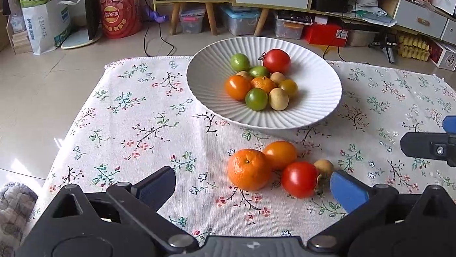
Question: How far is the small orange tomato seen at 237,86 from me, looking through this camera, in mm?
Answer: Roughly 299 millimeters.

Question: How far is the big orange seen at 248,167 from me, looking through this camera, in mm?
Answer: Roughly 216 millimeters.

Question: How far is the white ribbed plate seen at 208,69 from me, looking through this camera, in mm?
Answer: Roughly 332 millimeters.

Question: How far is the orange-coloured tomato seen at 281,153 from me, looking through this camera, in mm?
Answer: Roughly 242 millimeters.

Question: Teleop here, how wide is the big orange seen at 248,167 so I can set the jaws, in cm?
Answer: It measures about 4.1 centimeters.

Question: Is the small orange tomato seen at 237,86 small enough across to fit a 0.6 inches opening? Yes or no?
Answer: No

